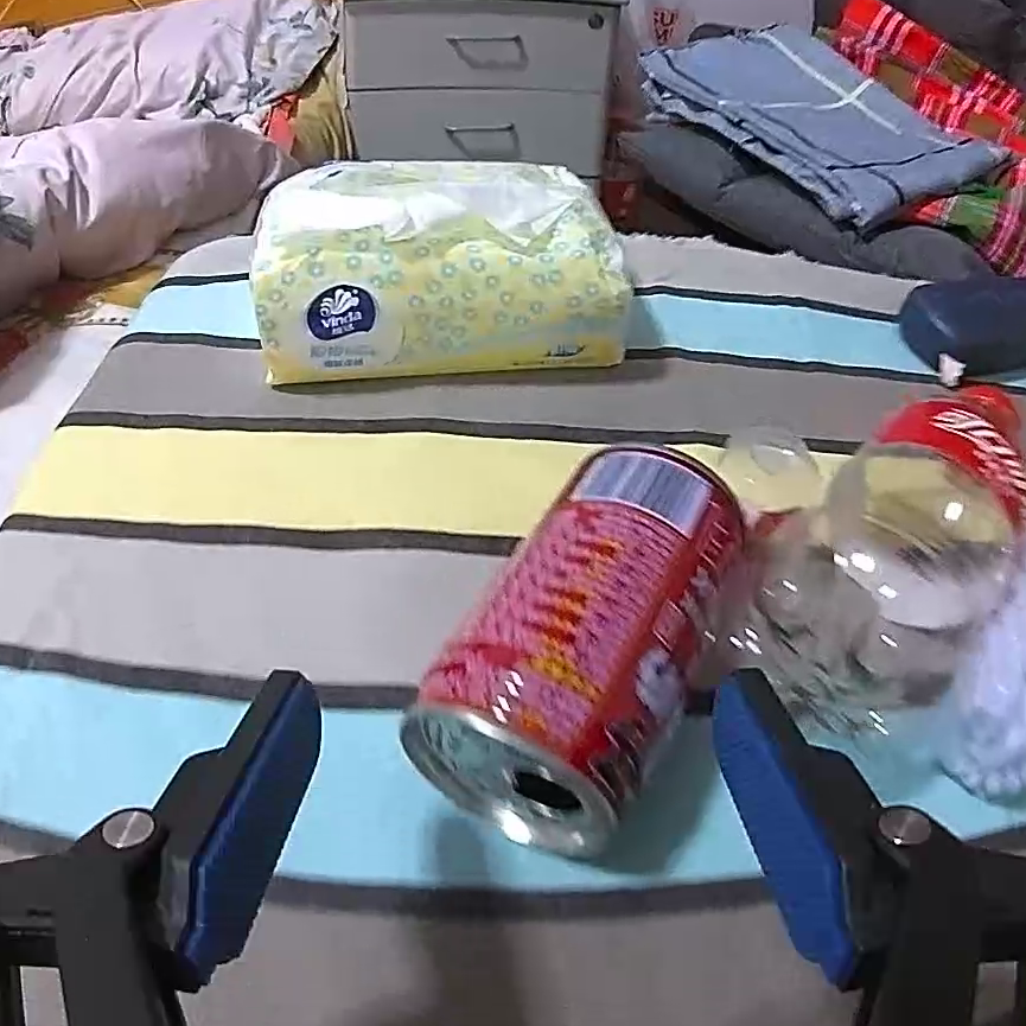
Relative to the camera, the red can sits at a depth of 13.1 centimeters.
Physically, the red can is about 9.4 centimeters in length.
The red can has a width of 4.5 centimeters.
